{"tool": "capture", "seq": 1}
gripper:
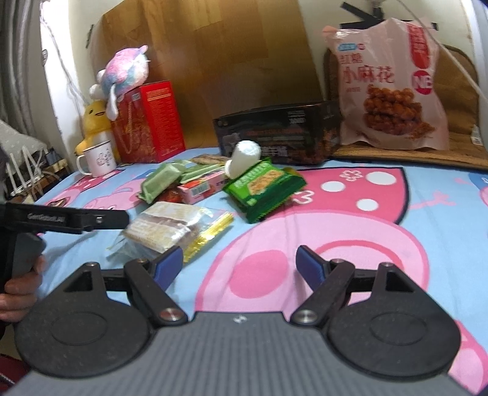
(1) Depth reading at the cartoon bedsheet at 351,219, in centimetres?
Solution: 19.1
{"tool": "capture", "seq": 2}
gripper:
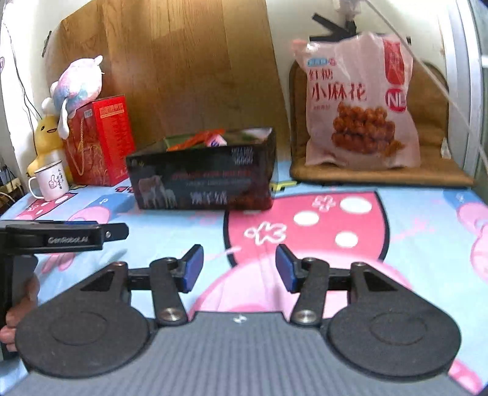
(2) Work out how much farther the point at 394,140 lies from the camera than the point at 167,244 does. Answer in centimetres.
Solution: 5.7
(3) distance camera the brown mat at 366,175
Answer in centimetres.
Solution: 29.6
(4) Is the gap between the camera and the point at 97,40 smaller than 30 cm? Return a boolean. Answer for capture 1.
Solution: False
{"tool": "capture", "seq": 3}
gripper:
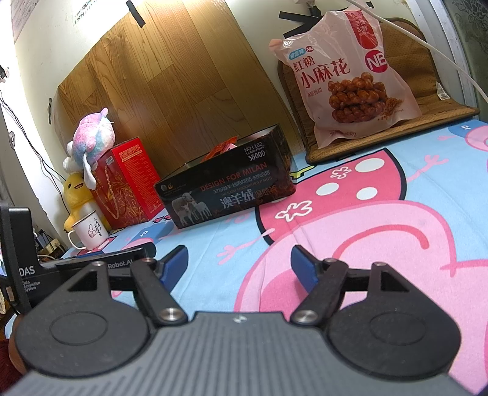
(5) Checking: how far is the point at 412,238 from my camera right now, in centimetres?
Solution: 12.4
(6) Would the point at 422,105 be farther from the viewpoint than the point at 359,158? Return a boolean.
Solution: True
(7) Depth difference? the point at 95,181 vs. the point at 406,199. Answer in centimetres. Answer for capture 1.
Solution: 32.8
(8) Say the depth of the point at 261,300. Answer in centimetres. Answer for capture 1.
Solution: 14.1
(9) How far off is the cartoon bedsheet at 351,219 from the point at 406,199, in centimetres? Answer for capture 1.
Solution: 7.8
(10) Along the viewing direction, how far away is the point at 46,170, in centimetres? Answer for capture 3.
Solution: 68.7
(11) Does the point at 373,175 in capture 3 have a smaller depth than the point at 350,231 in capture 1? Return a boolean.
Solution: False
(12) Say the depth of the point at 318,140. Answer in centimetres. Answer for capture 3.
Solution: 40.3
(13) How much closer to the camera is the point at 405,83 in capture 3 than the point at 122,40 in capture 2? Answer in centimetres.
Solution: 13.1
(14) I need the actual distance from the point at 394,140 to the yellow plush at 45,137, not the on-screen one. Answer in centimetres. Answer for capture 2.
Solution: 78.5
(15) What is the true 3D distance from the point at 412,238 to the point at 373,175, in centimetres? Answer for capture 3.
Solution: 11.9
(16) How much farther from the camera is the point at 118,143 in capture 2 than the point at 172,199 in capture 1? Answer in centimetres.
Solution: 16.8
